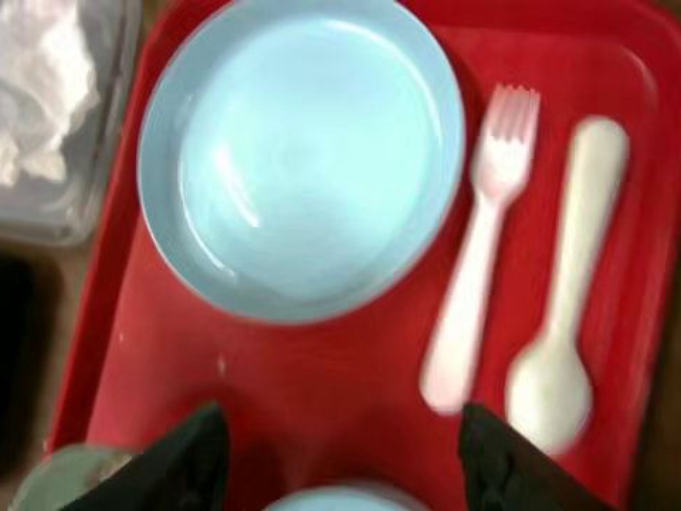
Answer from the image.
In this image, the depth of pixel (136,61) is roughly 11.8 inches.
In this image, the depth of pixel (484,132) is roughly 9.0 inches.
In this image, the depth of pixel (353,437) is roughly 9.4 inches.
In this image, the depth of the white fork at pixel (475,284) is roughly 8.7 inches.
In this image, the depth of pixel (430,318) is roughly 9.2 inches.
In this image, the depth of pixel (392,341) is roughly 9.3 inches.
